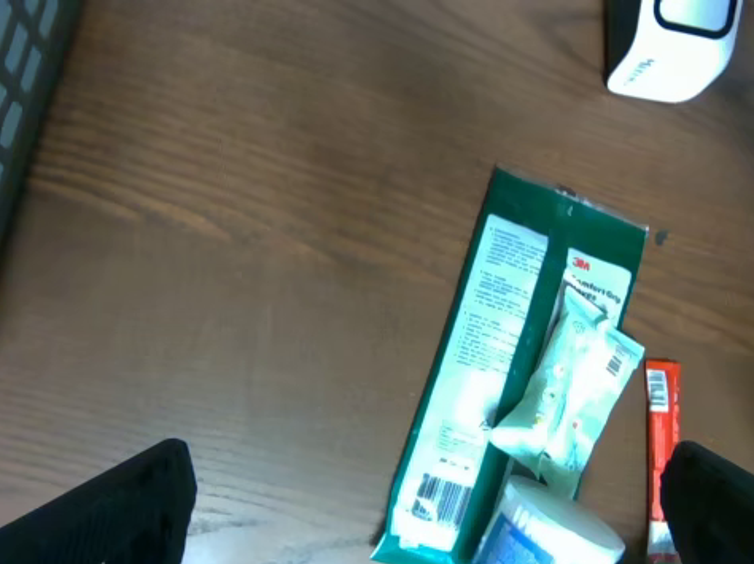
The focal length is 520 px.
Sweeping left in the camera image, does the gripper travel away from or toward the packet at (549, 431)? Answer in JSON. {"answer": "away from"}
Which edge of the image, right or left, is the packet at (549, 431) closer to than the gripper is? Answer in JSON. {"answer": "right"}
